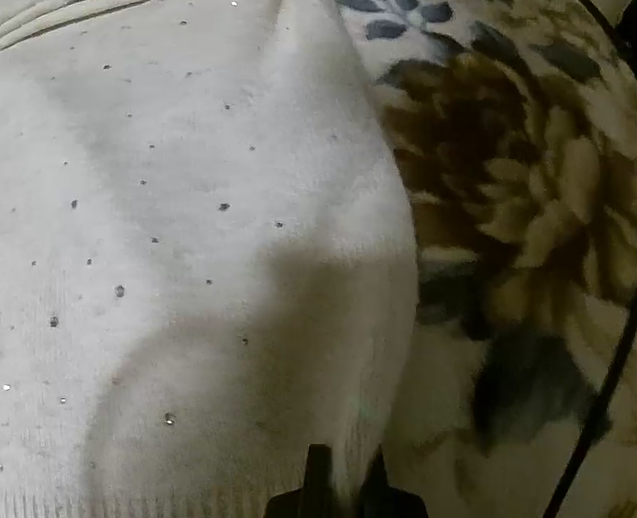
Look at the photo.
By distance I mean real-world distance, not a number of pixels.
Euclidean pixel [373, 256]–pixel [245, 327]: 4.6 centimeters
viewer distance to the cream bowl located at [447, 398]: not in this picture
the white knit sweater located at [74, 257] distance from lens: 14.3 centimeters
